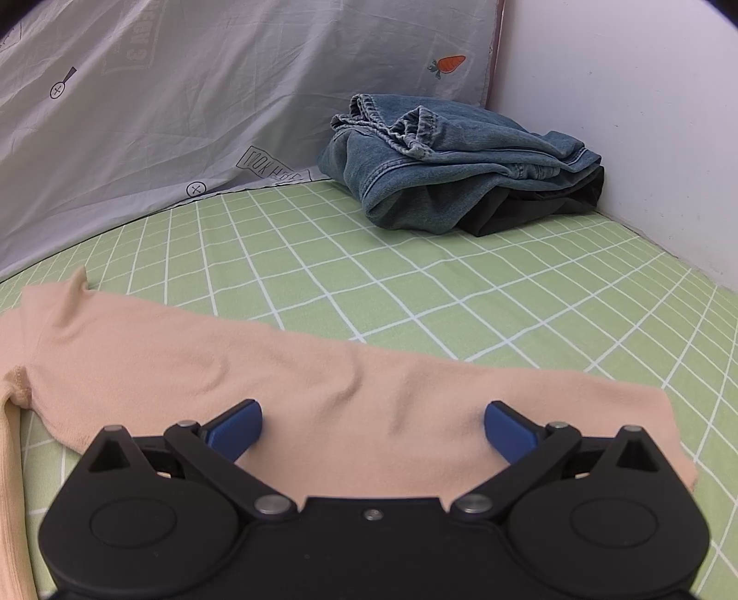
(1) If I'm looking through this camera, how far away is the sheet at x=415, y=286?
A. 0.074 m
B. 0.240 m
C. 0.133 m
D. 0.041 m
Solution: B
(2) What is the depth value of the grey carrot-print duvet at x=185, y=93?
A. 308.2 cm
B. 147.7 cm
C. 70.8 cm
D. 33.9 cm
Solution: D
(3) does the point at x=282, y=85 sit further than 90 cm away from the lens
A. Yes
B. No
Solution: B
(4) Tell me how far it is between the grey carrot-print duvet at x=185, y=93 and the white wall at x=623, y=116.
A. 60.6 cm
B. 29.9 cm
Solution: A
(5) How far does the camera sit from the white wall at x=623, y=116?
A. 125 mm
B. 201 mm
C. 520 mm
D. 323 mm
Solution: D
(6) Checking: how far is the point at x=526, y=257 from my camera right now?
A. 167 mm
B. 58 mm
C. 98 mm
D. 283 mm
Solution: D
